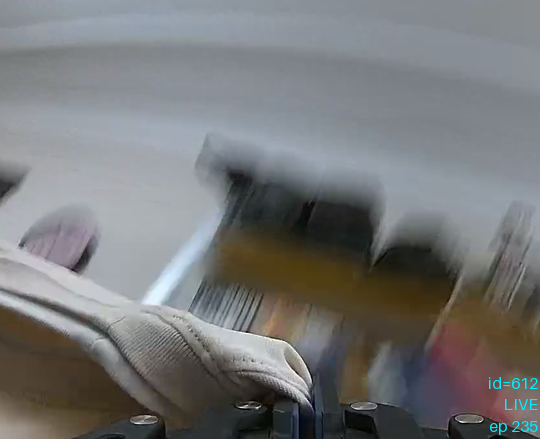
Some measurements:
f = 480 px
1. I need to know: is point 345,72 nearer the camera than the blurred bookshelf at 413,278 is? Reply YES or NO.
NO
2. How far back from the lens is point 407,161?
about 44.6 inches
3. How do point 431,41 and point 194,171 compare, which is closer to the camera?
point 431,41
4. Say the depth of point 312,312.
about 33.8 inches
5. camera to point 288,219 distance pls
about 37.2 inches
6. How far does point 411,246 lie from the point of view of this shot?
about 34.7 inches
